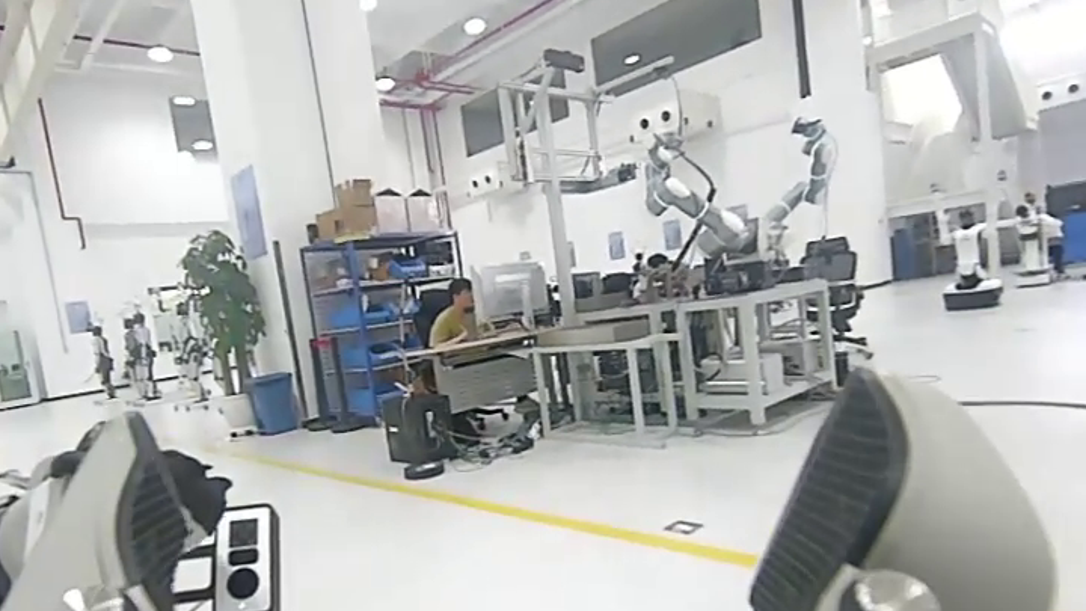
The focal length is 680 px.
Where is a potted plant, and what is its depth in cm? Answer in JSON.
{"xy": [220, 288], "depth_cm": 548.1}
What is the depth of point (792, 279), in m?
3.914
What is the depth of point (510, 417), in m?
4.452
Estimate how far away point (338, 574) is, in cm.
263.4
